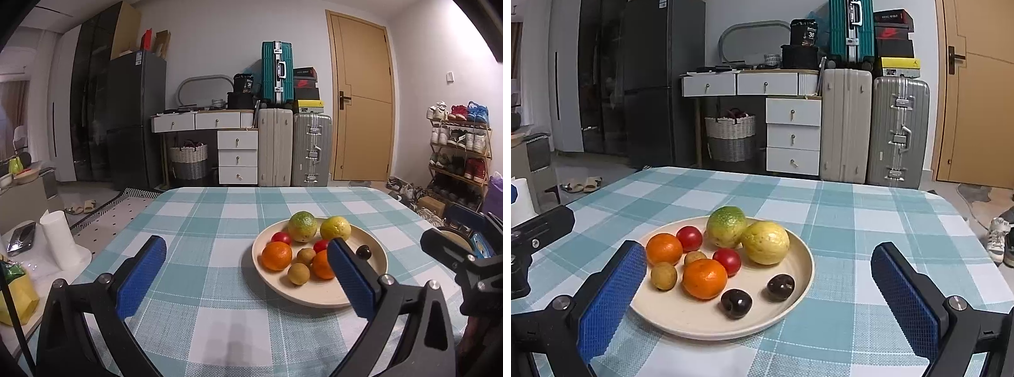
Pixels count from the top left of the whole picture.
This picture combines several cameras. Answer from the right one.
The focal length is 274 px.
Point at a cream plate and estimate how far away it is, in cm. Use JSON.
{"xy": [680, 311], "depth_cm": 21.5}
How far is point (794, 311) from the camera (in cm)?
22.4
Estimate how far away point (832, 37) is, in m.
1.47
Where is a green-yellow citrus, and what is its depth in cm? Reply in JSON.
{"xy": [726, 226], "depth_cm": 30.0}
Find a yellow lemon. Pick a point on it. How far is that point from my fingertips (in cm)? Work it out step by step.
Where the fingertips would meet: pixel (761, 245), depth ≈ 12.9 cm
Yellow lemon: pixel (765, 243), depth ≈ 26.8 cm
Forward = object depth - fingertip depth = 26.8 - 12.9 = 13.9 cm
Right of the fingertips ≈ 0.5 cm
Down from the fingertips ≈ 3.7 cm
Straight-line distance = √(forward² + right² + down²) = √(13.9² + 0.5² + 3.7²) = 14.4 cm
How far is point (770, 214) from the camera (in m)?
0.42
